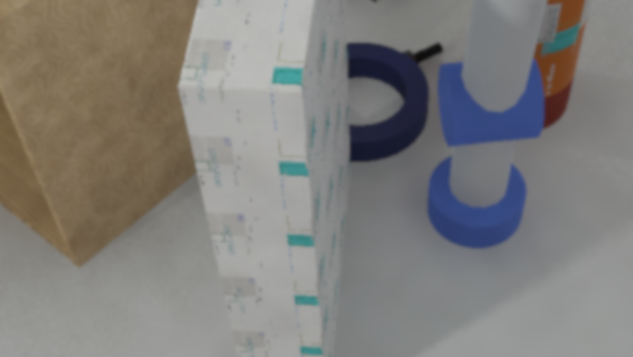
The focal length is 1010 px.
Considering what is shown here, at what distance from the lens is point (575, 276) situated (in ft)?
2.421

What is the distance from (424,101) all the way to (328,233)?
241mm

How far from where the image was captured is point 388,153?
0.813m

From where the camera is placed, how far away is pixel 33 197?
799mm

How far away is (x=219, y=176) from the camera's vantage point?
492 millimetres

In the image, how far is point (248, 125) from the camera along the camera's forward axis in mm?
460

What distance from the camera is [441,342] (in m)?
0.708

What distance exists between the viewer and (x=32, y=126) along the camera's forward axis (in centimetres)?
65.0

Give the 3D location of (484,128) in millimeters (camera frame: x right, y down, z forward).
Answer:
(110, -33, 661)

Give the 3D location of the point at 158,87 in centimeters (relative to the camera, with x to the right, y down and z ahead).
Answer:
(-11.0, -6.3, 72.4)

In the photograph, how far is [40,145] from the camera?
0.664 metres

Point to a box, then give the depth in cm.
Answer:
[276, 120], 45.6 cm
